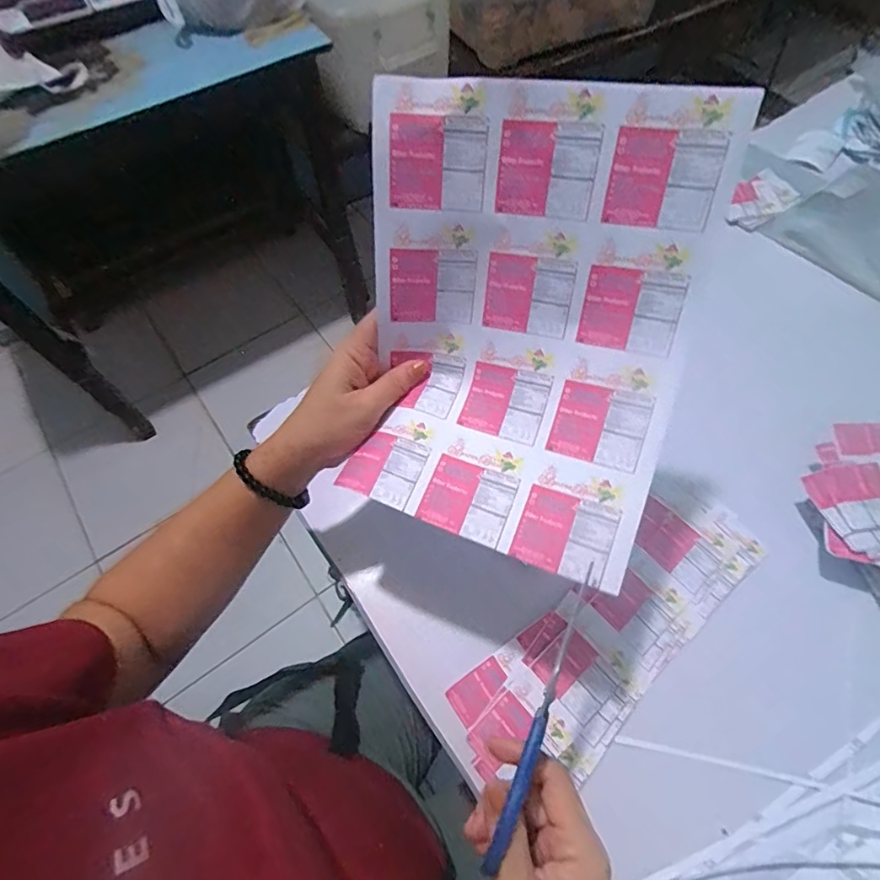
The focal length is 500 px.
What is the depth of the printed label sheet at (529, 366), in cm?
30.3
